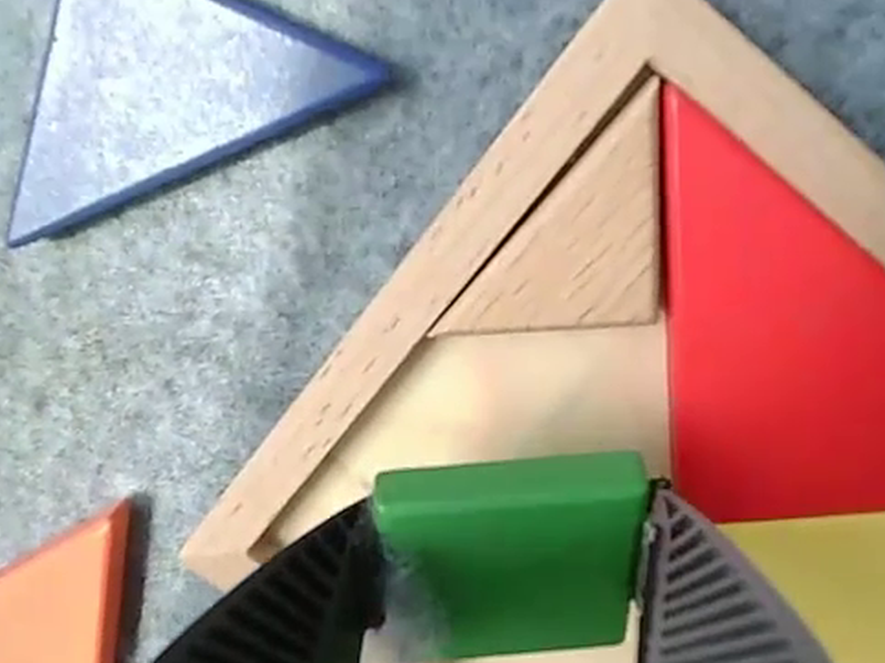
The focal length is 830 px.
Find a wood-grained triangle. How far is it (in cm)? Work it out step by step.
Location: (576, 237)
Endpoints: (537, 205), (658, 310)
Size in pixels = sqrt((658 - 537)^2 + (310 - 205)^2) = 160 px
Physical size ≈ 2.3 cm
Depth = focal length * physical size / size in pixels = 830 * 2.3 / 160 = 11.9 cm
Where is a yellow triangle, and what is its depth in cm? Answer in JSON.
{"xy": [851, 586], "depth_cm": 13.7}
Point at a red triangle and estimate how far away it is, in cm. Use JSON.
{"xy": [796, 347], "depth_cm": 12.2}
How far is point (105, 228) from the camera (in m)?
0.135
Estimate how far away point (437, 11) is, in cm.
11.8
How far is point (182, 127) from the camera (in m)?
0.119
